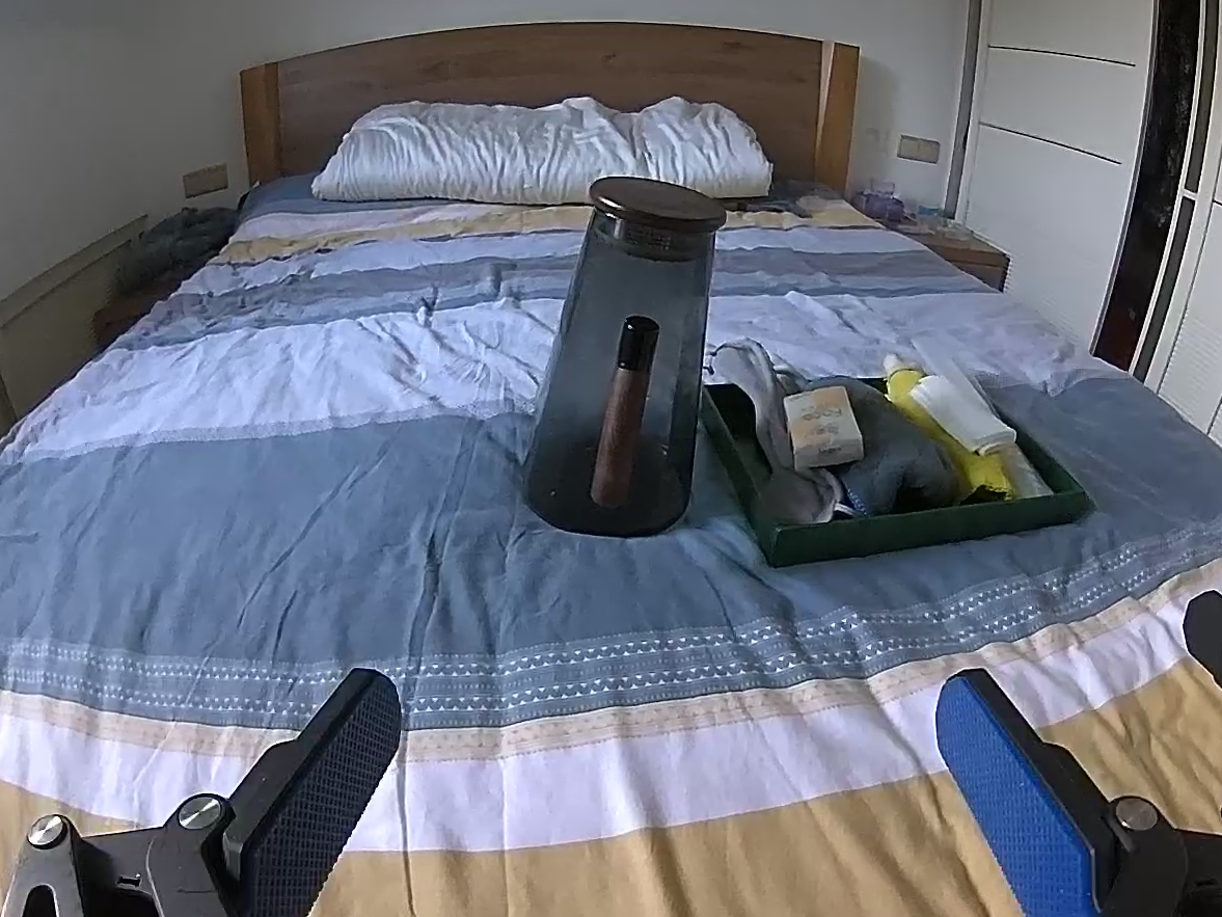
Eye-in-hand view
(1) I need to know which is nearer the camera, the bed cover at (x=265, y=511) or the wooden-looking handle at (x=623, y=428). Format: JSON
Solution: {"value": "wooden-looking handle"}
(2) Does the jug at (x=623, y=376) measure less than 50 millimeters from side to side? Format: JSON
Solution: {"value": false}
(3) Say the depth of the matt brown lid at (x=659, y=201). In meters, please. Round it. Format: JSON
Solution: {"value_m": 0.36}
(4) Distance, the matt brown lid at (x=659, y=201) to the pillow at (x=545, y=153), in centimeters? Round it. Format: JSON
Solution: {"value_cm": 106}
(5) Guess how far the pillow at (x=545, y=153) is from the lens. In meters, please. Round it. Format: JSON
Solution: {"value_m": 1.22}
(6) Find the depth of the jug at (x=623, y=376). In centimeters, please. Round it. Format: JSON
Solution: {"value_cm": 36}
